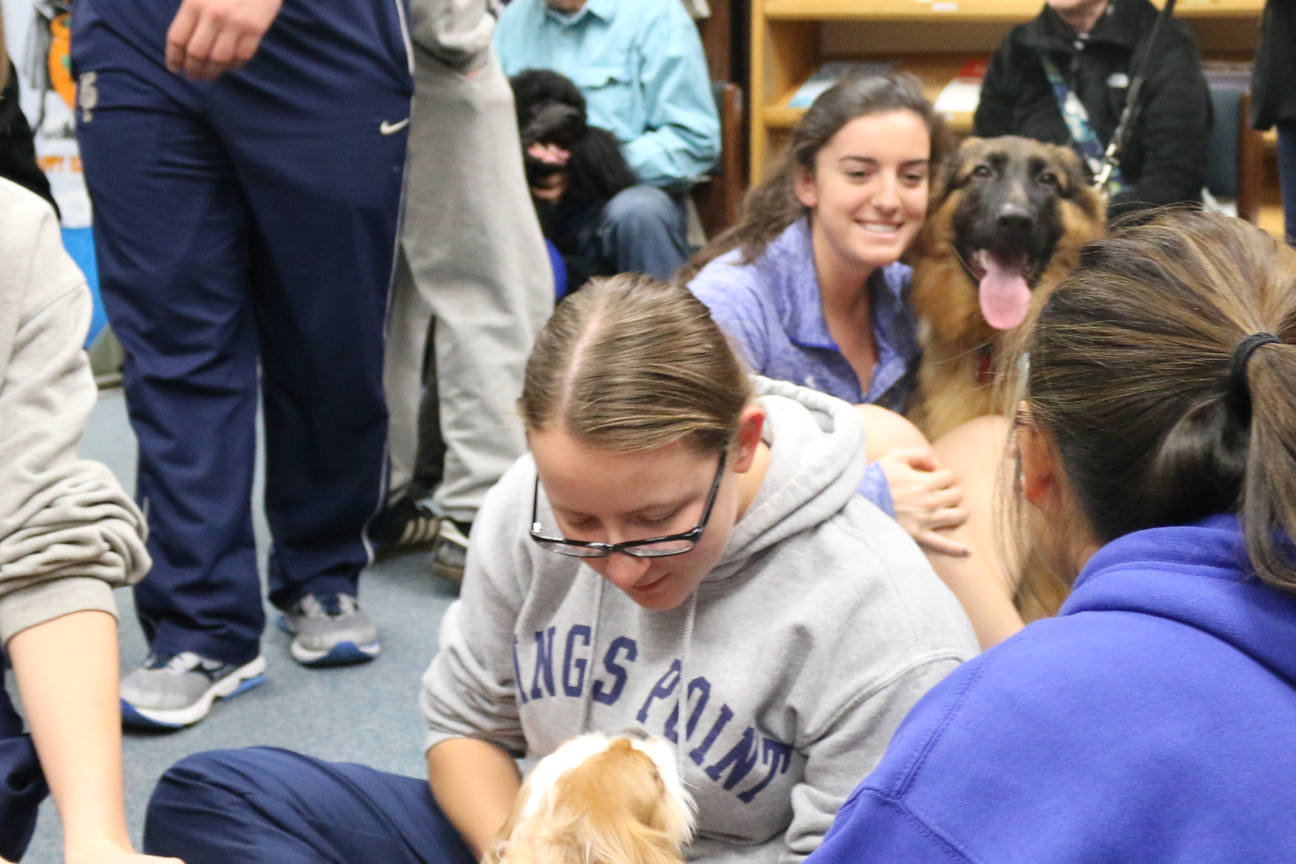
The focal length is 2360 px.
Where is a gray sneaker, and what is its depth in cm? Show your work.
Position in the image: (182, 689)
Opposite edges: (123, 704), (264, 667)
Span in pixels = √((264 - 123)² + (704 - 667)²) = 146 px
Actual span ≈ 19.1 cm
Distance = focal length × actual span / span in pixels = 2360 × 19.1 / 146 = 308.7 cm
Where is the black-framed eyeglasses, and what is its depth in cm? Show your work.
Position in the image: (631, 544)
Opposite edges: (531, 541), (710, 520)
Span in pixels = √((710 - 531)² + (541 - 520)²) = 180 px
Actual span ≈ 15.1 cm
Distance = focal length × actual span / span in pixels = 2360 × 15.1 / 180 = 198.0 cm
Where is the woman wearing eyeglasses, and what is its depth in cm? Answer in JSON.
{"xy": [612, 627], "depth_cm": 211.6}
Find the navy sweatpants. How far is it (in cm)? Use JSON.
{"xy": [247, 267], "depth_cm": 316.5}
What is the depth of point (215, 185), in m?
3.078
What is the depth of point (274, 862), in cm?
215.3
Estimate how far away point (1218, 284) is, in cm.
149.1
